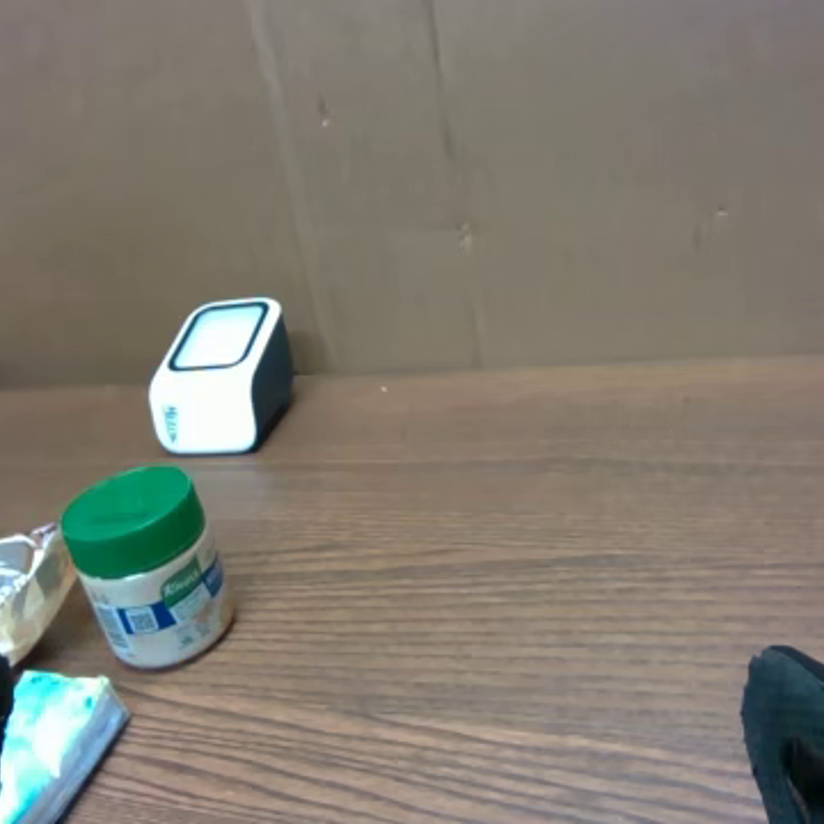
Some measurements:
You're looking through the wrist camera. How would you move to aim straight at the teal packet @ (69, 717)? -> left 141 mm; down 184 mm
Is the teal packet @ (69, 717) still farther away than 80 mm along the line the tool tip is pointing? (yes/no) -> yes
